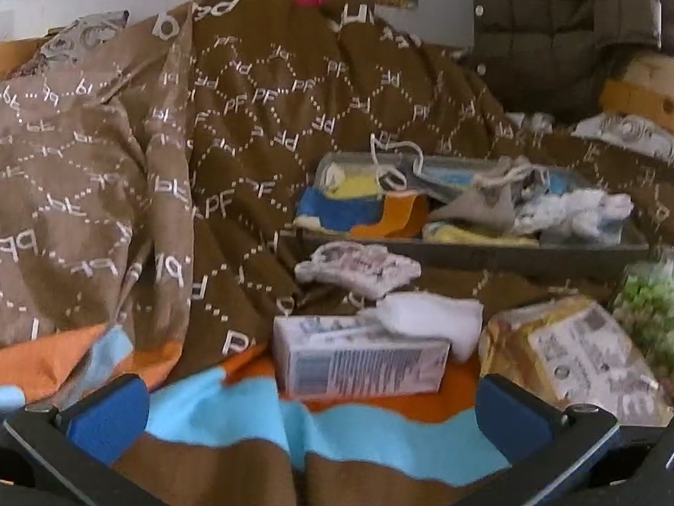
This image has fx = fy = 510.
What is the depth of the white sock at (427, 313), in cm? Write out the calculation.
Physical span ≈ 7.1 cm
Edge pixels: (387, 295), (479, 336)
Span in the image = √((479 - 387)² + (336 - 295)²) = 101 px
Distance from the camera = focal length · physical span / span in the image = 510 · 7.1 / 101 = 35.9 cm
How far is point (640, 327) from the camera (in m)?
0.35
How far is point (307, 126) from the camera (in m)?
0.69
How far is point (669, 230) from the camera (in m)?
0.47
